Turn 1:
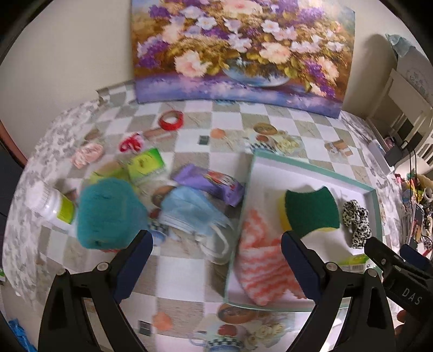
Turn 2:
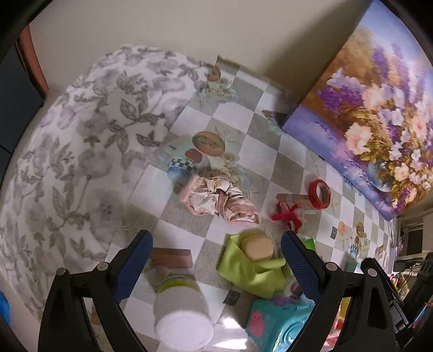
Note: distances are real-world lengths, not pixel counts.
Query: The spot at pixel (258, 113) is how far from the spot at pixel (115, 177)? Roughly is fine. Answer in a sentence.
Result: A straight line from the spot at pixel (115, 177) to the spot at pixel (258, 113) would be 0.28 m long.
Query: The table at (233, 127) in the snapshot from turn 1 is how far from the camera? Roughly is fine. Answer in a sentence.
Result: The distance between the lens and the table at (233, 127) in the snapshot from turn 1 is 0.33 m.
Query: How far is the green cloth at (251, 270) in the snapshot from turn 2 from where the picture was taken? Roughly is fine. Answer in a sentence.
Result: The depth of the green cloth at (251, 270) in the snapshot from turn 2 is 0.18 m.
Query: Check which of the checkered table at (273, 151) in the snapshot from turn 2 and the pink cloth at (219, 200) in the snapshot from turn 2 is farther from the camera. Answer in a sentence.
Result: Of the pair the checkered table at (273, 151) in the snapshot from turn 2 and the pink cloth at (219, 200) in the snapshot from turn 2, the one farther out is the checkered table.
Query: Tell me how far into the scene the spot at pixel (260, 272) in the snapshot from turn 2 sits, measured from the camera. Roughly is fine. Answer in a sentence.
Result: The distance from the camera to the spot at pixel (260, 272) in the snapshot from turn 2 comes out to 0.19 m.
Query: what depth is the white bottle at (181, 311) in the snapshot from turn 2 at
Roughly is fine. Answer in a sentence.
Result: The distance from the camera to the white bottle at (181, 311) in the snapshot from turn 2 comes out to 0.10 m.
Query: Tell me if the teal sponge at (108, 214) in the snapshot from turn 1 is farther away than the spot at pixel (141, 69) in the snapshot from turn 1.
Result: no
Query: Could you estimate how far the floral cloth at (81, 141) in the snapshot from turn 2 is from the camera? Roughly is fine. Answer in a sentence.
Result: The estimated depth of the floral cloth at (81, 141) in the snapshot from turn 2 from the camera is 0.20 m.
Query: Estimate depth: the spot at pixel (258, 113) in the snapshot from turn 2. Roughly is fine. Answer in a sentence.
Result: The distance from the camera to the spot at pixel (258, 113) in the snapshot from turn 2 is 0.30 m.
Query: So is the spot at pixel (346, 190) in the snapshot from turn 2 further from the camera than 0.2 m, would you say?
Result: yes
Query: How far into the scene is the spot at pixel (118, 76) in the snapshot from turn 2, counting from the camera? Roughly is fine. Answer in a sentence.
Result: Measured from the camera, the spot at pixel (118, 76) in the snapshot from turn 2 is 0.25 m away.
